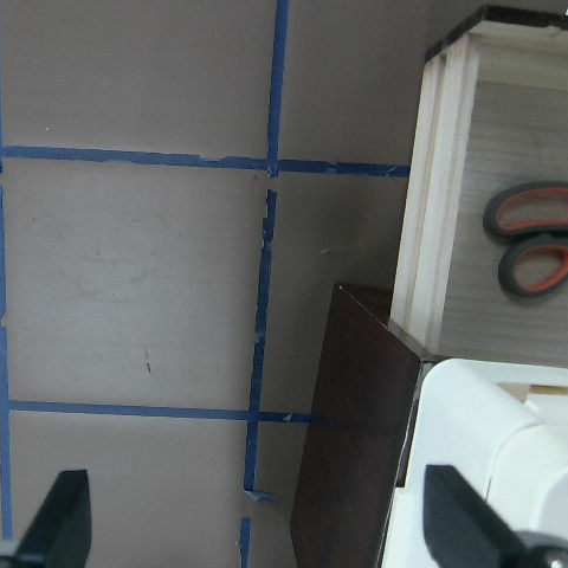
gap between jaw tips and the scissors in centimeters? 31.5
